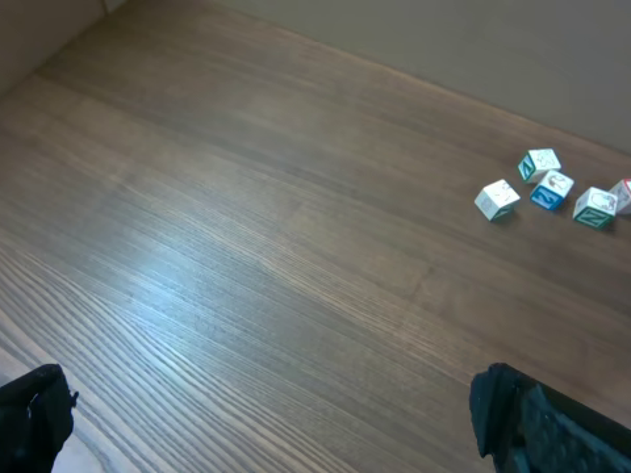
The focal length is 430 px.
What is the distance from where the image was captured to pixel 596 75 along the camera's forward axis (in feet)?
1.764

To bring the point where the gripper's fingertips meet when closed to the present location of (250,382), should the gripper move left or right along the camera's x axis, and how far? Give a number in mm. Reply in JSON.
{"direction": "left", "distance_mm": 55}

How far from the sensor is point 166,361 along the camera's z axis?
0.413 metres

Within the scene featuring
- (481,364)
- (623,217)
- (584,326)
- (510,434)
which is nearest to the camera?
(510,434)

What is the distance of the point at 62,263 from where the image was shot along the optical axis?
0.457 meters

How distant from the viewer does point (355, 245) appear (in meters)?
0.495

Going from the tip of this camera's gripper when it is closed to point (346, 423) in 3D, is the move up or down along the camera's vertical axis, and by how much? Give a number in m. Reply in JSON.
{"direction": "down", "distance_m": 0.141}

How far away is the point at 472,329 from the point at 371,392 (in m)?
0.128

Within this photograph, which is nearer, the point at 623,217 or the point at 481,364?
the point at 481,364

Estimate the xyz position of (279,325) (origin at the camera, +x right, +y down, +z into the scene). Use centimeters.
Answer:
(-3.8, 9.2, 44.1)

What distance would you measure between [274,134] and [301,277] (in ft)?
0.699

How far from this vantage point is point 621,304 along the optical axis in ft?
1.584

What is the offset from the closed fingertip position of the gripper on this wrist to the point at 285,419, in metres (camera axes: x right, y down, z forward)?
(-0.019, 0.138, 0.302)

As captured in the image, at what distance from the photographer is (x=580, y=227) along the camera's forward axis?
53.0cm

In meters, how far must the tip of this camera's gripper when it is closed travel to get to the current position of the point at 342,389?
0.341

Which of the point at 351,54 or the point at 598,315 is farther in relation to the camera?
the point at 351,54

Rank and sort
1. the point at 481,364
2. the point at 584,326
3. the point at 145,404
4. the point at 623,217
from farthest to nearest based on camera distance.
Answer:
the point at 623,217 > the point at 584,326 > the point at 481,364 > the point at 145,404

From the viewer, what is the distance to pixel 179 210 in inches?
19.74

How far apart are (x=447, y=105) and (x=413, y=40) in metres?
0.103

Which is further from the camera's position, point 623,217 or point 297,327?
point 623,217

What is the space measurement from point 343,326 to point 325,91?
35.1 centimetres

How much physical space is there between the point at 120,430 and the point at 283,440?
15.2 cm

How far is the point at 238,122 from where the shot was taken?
0.579 metres

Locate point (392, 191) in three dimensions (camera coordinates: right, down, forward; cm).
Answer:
(9.3, -5.6, 53.8)

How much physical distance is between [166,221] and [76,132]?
7.99 inches

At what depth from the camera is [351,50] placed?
66.7 cm

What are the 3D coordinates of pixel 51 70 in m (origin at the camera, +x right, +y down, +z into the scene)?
(-0.400, -0.253, 0.611)
